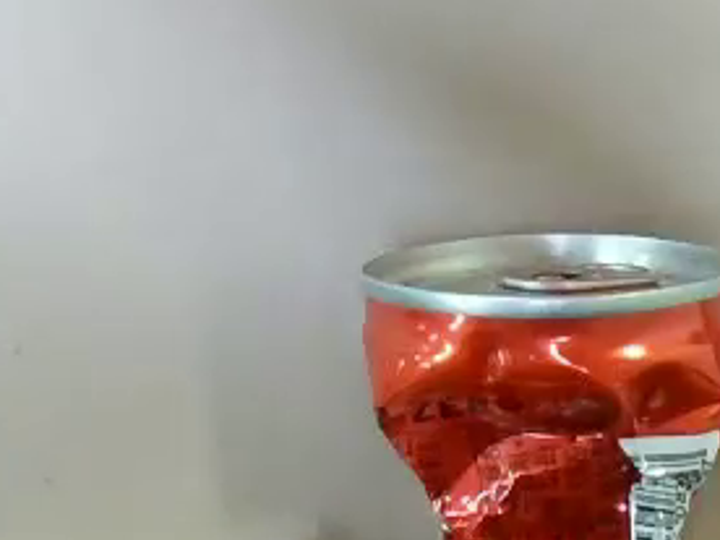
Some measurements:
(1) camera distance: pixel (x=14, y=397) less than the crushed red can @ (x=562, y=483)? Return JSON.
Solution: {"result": false}
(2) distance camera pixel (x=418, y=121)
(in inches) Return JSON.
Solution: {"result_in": 6.0}
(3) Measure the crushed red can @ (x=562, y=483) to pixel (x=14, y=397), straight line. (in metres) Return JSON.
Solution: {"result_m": 0.103}
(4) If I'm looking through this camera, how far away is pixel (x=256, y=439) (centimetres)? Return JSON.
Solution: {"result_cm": 15.9}
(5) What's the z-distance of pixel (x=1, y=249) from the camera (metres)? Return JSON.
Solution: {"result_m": 0.161}
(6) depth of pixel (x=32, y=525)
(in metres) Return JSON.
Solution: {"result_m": 0.165}
